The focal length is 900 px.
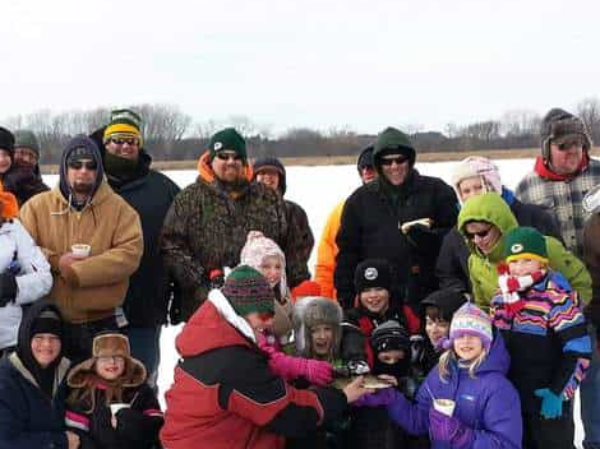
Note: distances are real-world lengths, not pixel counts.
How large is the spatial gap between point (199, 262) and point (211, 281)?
174 mm

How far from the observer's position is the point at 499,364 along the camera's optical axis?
4.72 metres

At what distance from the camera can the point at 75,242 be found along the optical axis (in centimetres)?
542

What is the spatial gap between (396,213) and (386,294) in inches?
32.9

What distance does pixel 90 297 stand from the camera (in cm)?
540

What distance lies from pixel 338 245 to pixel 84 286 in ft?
5.81

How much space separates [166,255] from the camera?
5.86m

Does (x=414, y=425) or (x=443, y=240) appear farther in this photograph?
(x=443, y=240)

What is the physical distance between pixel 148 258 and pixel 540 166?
2.75m

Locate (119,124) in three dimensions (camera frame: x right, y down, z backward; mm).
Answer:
(-1239, -683, -6198)

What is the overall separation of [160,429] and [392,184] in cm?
230

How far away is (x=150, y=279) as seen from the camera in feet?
20.3

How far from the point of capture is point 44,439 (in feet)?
14.9

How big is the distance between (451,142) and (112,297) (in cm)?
6172

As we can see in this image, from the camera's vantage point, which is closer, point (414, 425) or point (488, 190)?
point (414, 425)

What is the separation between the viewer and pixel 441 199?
605 centimetres

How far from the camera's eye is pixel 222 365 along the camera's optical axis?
4.16 metres

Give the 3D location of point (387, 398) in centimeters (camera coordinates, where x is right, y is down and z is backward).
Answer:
(48, 95, -484)

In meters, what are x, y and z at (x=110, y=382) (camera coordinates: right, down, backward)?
(-1.02, 0.85, -4.78)

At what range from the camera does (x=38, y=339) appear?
461cm
